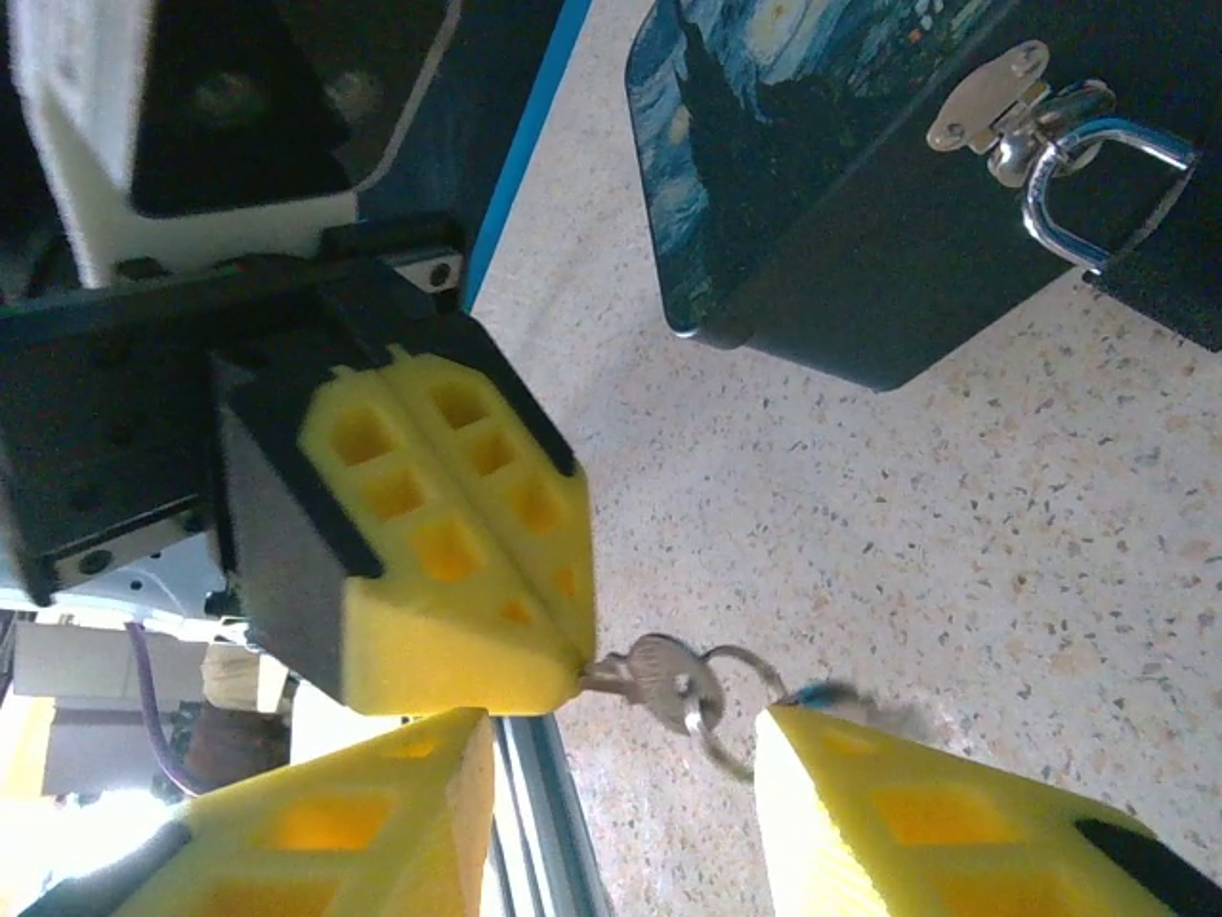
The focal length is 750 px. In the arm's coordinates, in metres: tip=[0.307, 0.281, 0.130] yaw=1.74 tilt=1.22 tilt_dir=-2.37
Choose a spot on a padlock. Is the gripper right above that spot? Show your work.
Padlock: pixel (1045, 201)
Where the gripper would land: (1122, 759)
Offset right in the picture ~ 0.033 m, after correcting for the viewing angle (in raw pixels, the point is left of the landing spot)
Offset up in the picture ~ 0.101 m
Picture right, in the arm's axes = (cos(yaw), sin(yaw)) = (cos(1.74), sin(1.74)) = (-0.168, 0.986)
Picture up, in the arm's axes = (-sin(yaw), cos(yaw)) = (-0.986, -0.168)
Move = offset right * picture right + offset up * picture up = 0.033 * (-0.168, 0.986) + 0.101 * (-0.986, -0.168) = (-0.105, 0.016) m
New position = tip + move = (0.307, 0.281) + (-0.105, 0.016) = (0.202, 0.297) m
Distance to move = sqrt((-0.105)**2 + 0.016**2) = 0.106 m
Lined up (within 0.02 m)? 0.106 >= 0.02, so no
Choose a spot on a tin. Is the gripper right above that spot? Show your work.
Tin: pixel (860, 213)
Where the gripper would land: (1122, 759)
Offset right in the picture ~ 0.009 m, after correcting for the viewing angle (in raw pixels, the point is left of the landing spot)
Offset up in the picture ~ 0.105 m
Picture right, in the arm's axes = (cos(yaw), sin(yaw)) = (cos(1.74), sin(1.74)) = (-0.168, 0.986)
Picture up, in the arm's axes = (-sin(yaw), cos(yaw)) = (-0.986, -0.168)
Move = offset right * picture right + offset up * picture up = 0.009 * (-0.168, 0.986) + 0.105 * (-0.986, -0.168) = (-0.105, -0.009) m
New position = tip + move = (0.307, 0.281) + (-0.105, -0.009) = (0.202, 0.272) m
Distance to move = sqrt((-0.105)**2 + (-0.009)**2) = 0.105 m
Lined up (within 0.02 m)? 0.105 >= 0.02, so no
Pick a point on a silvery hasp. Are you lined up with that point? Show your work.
Silvery hasp: pixel (993, 100)
Where the gripper would land: (1122, 759)
Offset right in the picture ~ 0.040 m, after correcting for the viewing angle (in raw pixels, the point is left of the landing spot)
Offset up in the picture ~ 0.108 m
Picture right, in the arm's axes = (cos(yaw), sin(yaw)) = (cos(1.74), sin(1.74)) = (-0.168, 0.986)
Picture up, in the arm's axes = (-sin(yaw), cos(yaw)) = (-0.986, -0.168)
Move = offset right * picture right + offset up * picture up = 0.040 * (-0.168, 0.986) + 0.108 * (-0.986, -0.168) = (-0.113, 0.021) m
New position = tip + move = (0.307, 0.281) + (-0.113, 0.021) = (0.194, 0.302) m
Distance to move = sqrt((-0.113)**2 + 0.021**2) = 0.115 m
Lined up (within 0.02 m)? 0.115 >= 0.02, so no
